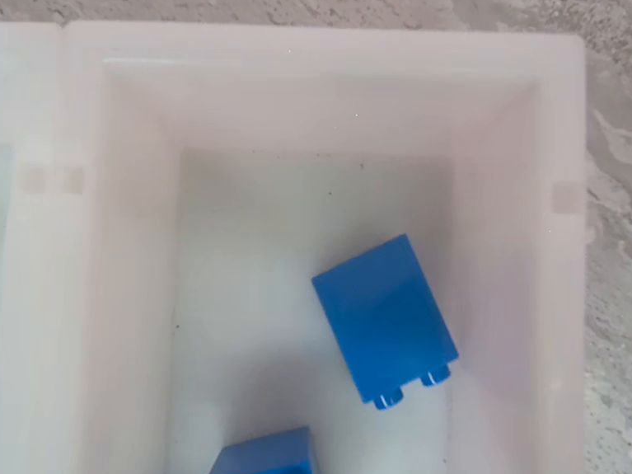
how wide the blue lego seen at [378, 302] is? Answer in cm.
3.1 centimetres
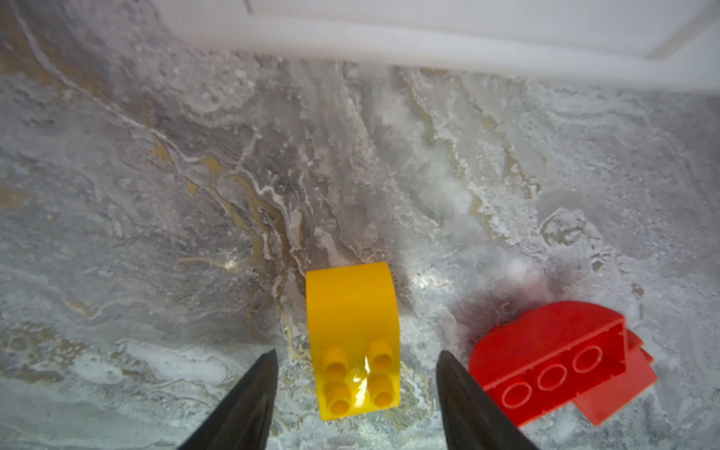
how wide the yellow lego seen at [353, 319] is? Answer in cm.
3.1 centimetres
